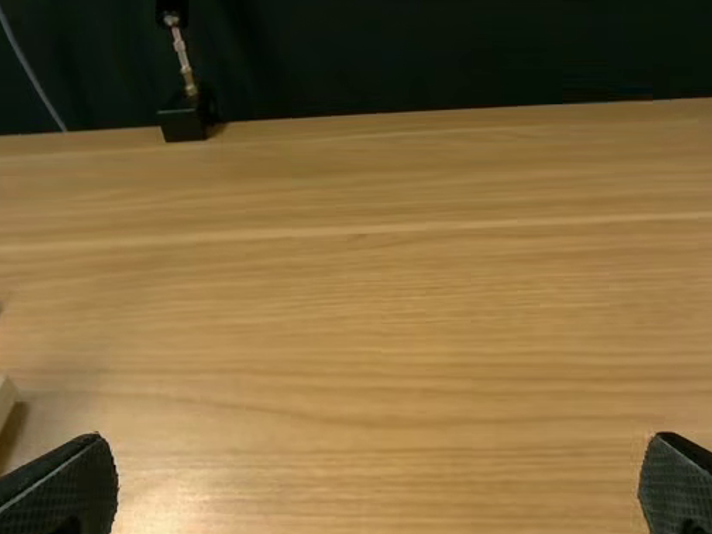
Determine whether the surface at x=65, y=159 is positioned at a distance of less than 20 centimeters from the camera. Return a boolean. False
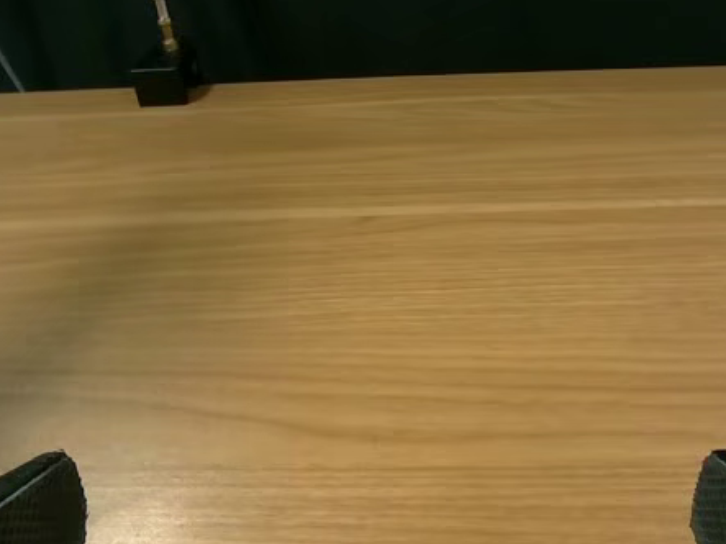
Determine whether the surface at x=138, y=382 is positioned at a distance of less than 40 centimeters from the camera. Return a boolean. True
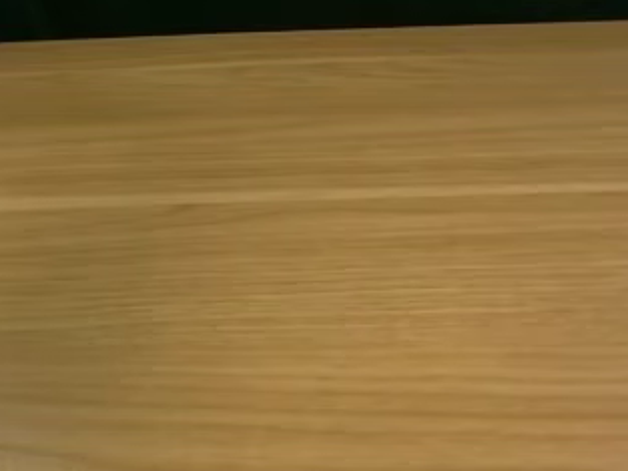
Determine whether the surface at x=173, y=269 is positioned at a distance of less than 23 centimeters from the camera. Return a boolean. False
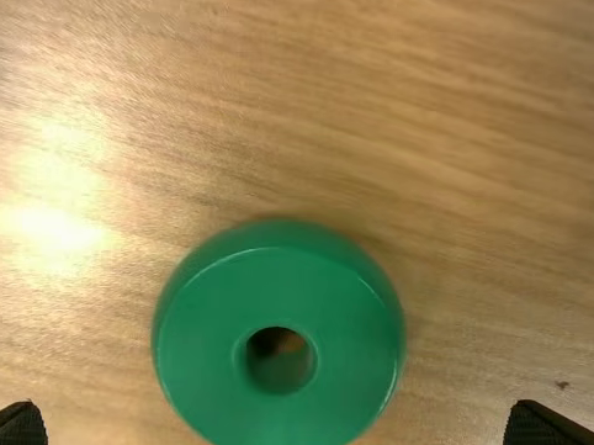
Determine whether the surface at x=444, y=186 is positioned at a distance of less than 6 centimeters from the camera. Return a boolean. False
